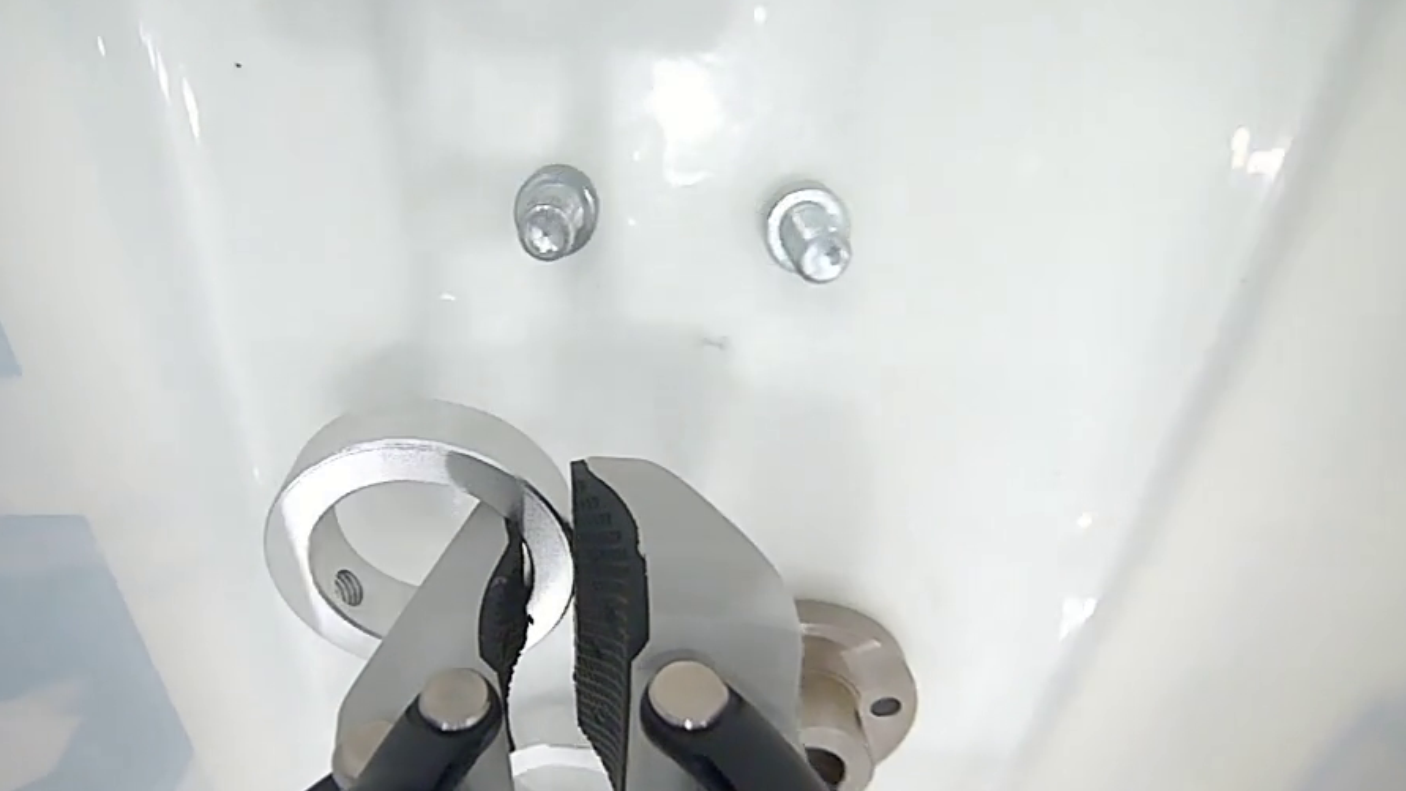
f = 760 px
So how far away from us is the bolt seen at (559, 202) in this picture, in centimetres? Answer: Around 11.7 centimetres
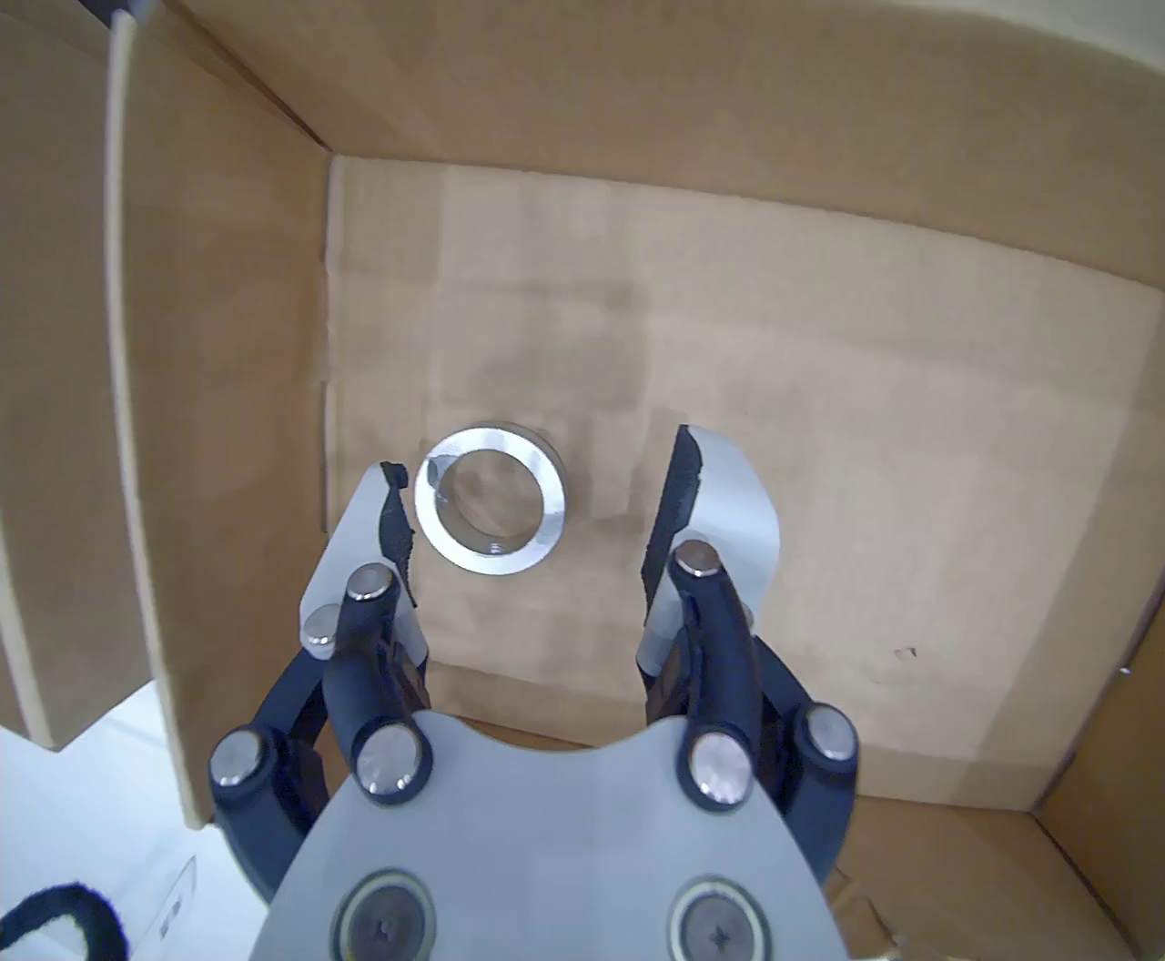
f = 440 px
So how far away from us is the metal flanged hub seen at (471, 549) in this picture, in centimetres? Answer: Around 14.6 centimetres
